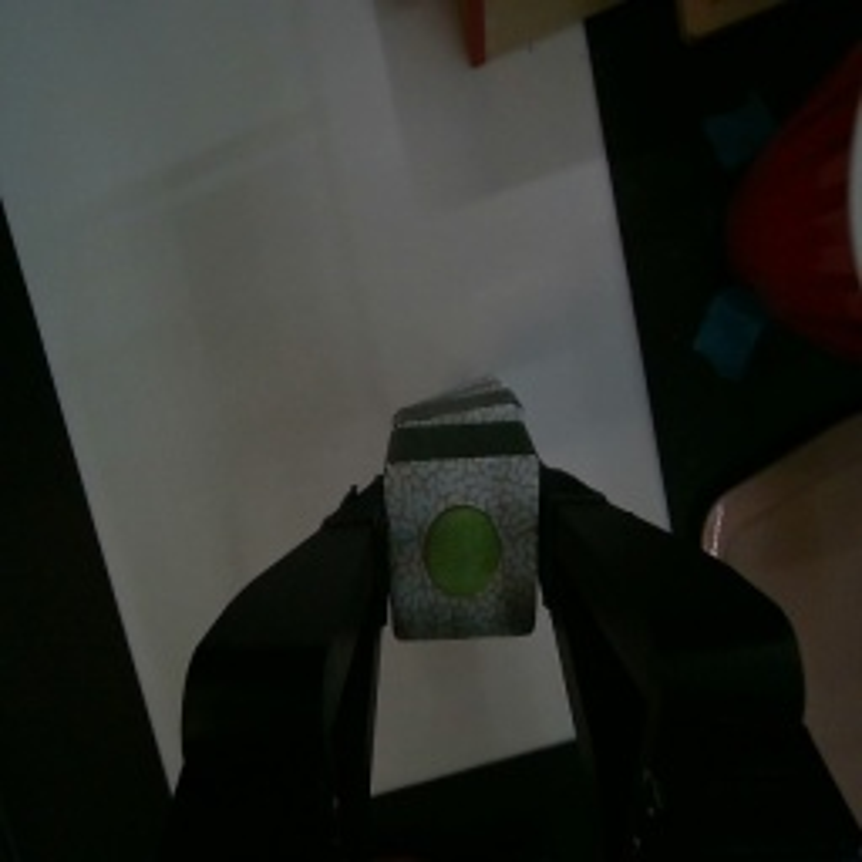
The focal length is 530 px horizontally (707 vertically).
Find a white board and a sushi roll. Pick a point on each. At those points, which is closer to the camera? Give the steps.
White board: pixel (271, 304), depth ≈ 25.8 cm
Sushi roll: pixel (469, 560), depth ≈ 11.8 cm
Compare the depths: 11.8 < 25.8
Closer to the camera: sushi roll
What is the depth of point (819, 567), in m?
0.25
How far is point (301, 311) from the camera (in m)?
0.26
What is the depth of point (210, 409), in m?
0.27
